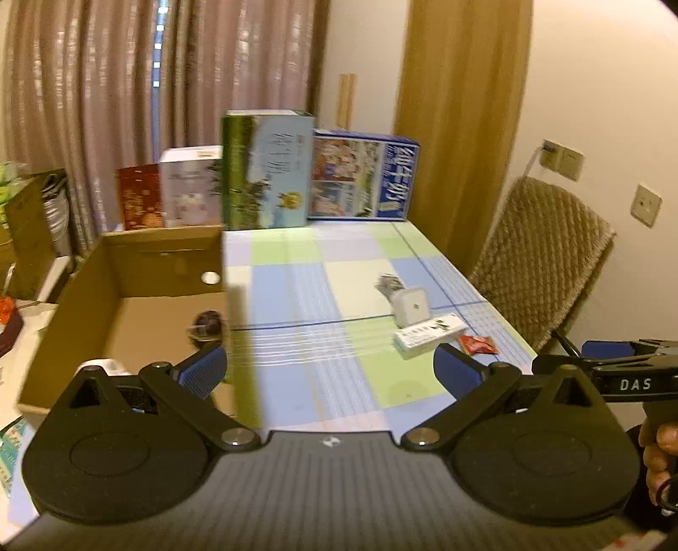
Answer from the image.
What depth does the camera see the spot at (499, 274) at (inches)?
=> 39.7 inches
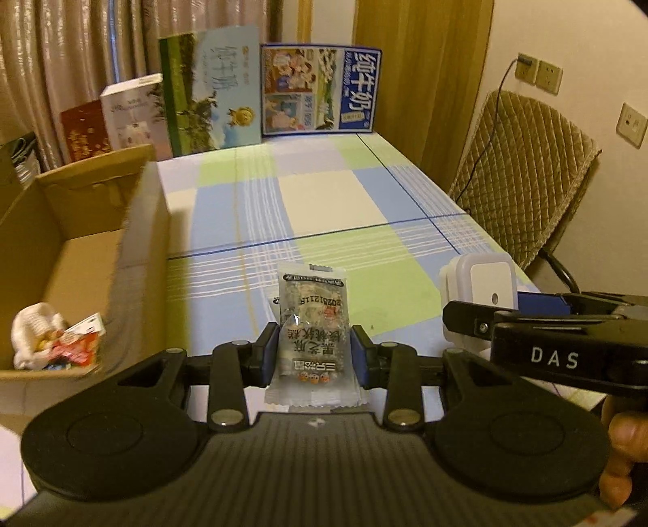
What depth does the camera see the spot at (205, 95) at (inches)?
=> 20.6 inches
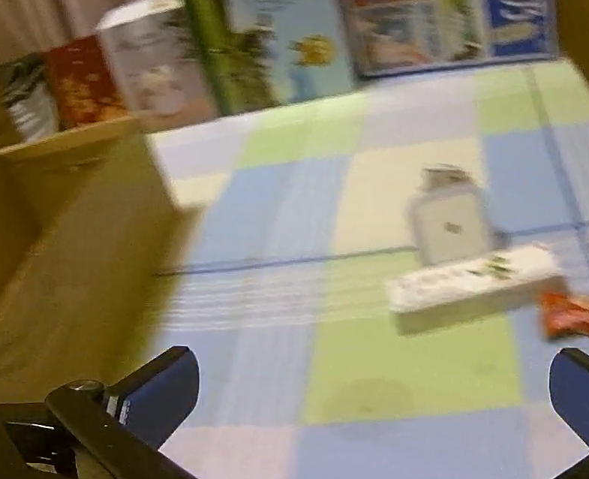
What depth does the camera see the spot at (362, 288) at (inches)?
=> 18.2 inches
